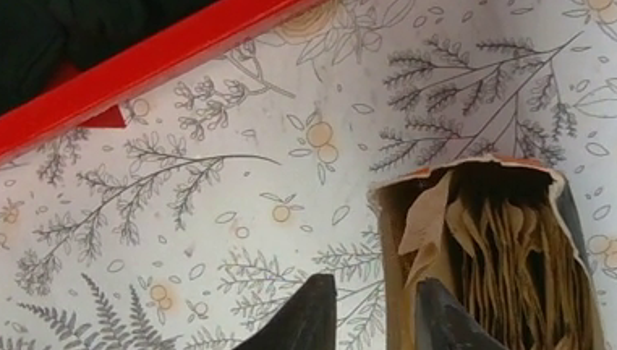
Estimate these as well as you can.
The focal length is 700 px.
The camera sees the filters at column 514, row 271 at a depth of 0.197 m.
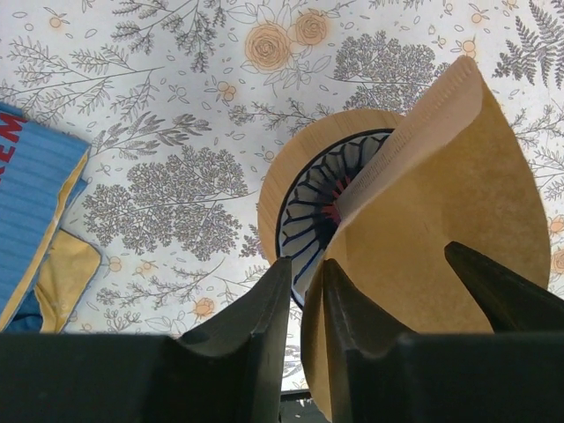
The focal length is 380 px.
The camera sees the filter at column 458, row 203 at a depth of 0.119 m.
